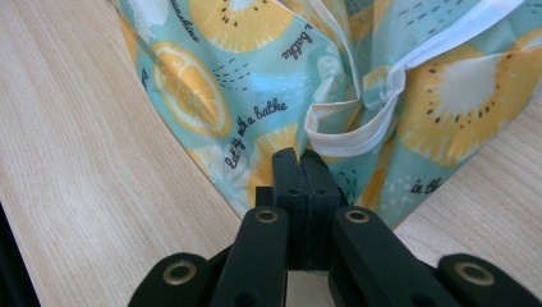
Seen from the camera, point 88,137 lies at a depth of 0.138 m.
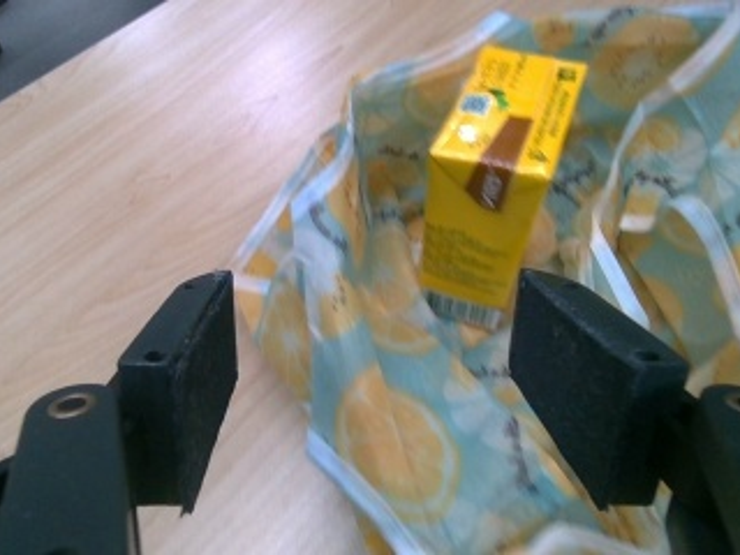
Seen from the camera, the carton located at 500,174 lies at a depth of 0.168 m.
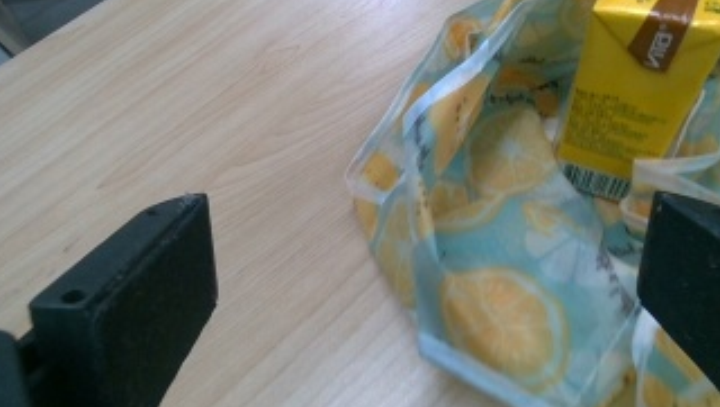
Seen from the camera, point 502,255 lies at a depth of 0.207 m.
